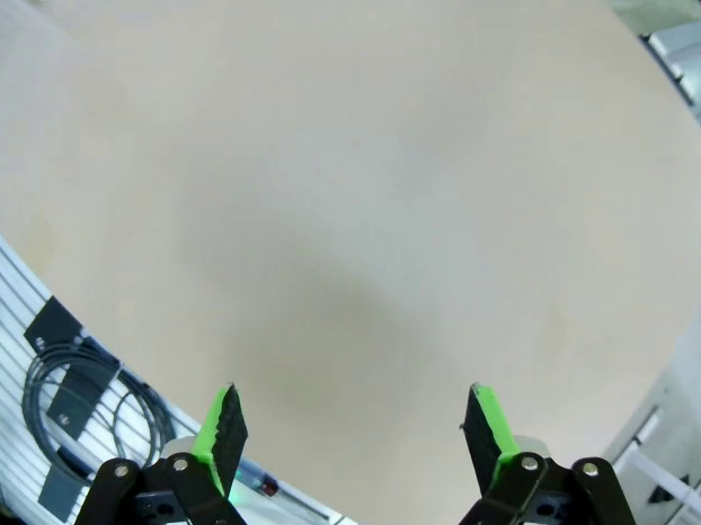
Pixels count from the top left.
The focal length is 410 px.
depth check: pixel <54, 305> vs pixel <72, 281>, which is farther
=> pixel <54, 305>
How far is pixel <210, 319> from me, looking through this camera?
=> 12.3 inches
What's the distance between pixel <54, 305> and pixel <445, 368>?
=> 18.2 inches
